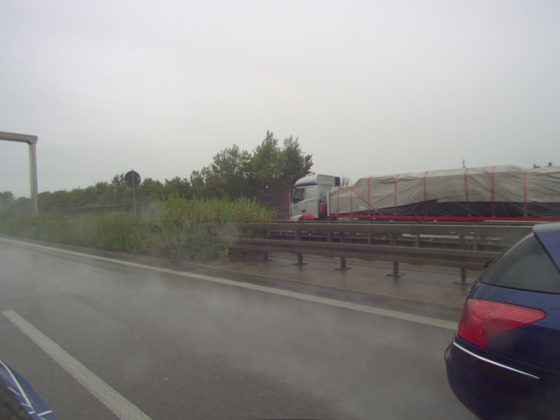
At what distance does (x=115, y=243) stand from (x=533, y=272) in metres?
14.8

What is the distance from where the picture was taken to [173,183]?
202 ft

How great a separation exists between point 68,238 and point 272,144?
31.8 meters

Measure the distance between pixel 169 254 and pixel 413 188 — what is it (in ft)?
34.9

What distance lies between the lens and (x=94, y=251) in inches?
643

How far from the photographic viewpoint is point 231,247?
33.2 feet

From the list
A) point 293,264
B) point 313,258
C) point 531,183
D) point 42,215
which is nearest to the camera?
point 313,258

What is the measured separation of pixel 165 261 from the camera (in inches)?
473

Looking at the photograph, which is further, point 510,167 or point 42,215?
point 42,215

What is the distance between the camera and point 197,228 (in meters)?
11.6

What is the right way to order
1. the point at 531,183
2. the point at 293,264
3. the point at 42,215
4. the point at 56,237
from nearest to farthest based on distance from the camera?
the point at 293,264 → the point at 531,183 → the point at 56,237 → the point at 42,215

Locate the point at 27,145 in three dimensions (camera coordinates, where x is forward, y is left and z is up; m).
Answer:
(31.10, 21.88, 5.46)

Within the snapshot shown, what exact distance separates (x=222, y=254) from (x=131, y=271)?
4.77 m

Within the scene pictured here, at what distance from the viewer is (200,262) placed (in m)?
10.9

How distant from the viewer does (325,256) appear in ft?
26.0

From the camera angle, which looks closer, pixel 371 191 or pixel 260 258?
pixel 260 258

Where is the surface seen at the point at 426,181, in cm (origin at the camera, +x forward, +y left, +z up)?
(1512, -647, 122)

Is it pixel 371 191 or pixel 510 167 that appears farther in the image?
pixel 371 191

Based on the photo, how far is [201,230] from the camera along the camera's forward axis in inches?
461

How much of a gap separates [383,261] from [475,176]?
8.86 meters

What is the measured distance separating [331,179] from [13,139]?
2764cm

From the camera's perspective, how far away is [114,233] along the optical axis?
49.5 feet

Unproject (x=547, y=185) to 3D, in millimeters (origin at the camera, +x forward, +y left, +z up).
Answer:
(11893, -9396, 834)
